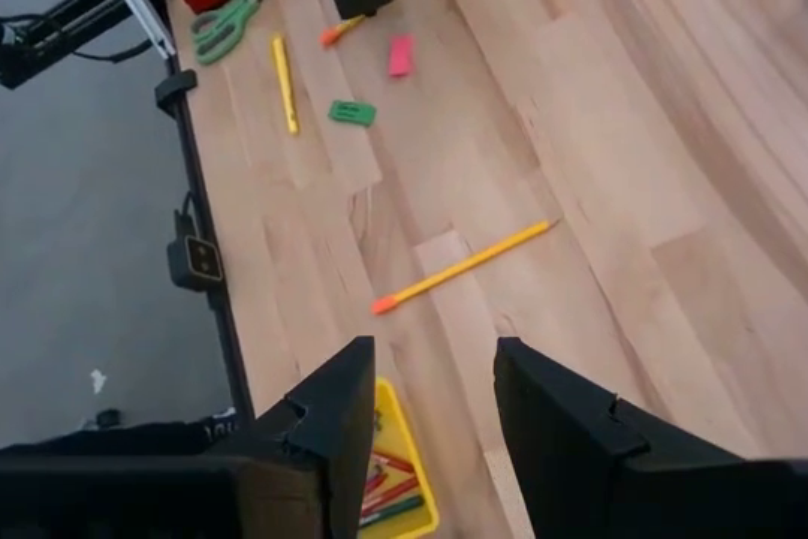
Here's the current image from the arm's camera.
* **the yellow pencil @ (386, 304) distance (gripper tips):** 0.334 metres.
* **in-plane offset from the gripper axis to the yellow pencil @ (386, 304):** 0.017 metres left, 0.126 metres down.
